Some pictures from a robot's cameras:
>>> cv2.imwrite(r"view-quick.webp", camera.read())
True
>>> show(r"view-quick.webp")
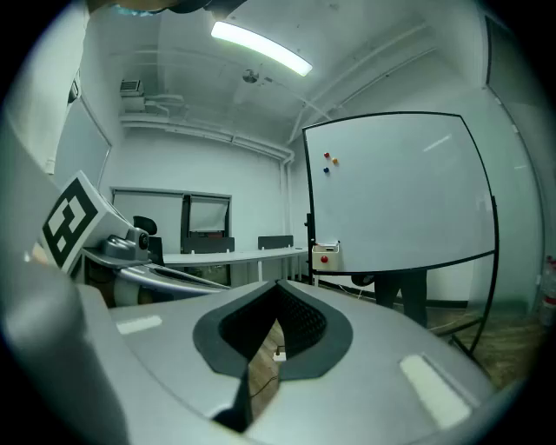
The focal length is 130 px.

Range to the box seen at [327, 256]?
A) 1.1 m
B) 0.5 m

B

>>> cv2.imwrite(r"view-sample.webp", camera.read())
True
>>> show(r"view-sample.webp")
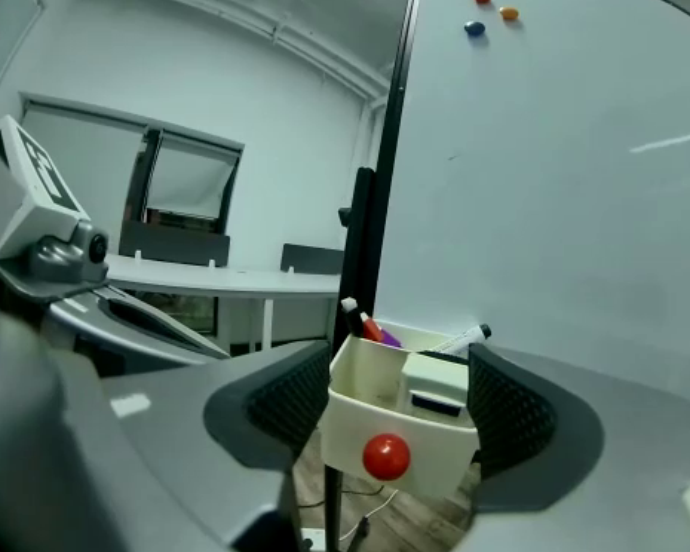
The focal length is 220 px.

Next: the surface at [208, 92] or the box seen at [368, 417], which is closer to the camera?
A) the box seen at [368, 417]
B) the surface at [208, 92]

A

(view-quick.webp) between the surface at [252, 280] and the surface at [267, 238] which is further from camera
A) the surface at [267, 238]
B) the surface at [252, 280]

A

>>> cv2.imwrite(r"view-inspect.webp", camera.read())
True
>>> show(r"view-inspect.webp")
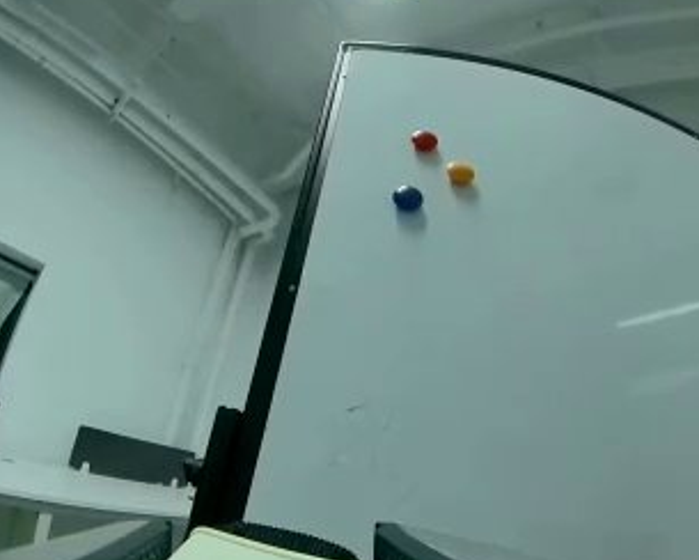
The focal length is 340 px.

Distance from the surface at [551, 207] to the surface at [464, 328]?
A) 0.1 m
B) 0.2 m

B

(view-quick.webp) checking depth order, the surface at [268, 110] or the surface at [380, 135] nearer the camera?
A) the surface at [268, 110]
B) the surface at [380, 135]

B

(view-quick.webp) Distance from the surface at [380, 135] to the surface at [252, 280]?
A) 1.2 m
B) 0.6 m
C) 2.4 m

C

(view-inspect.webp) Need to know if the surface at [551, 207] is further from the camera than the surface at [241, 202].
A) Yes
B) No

B

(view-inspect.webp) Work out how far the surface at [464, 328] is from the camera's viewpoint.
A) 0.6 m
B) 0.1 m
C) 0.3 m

C

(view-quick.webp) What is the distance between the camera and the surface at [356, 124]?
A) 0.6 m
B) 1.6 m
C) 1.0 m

A

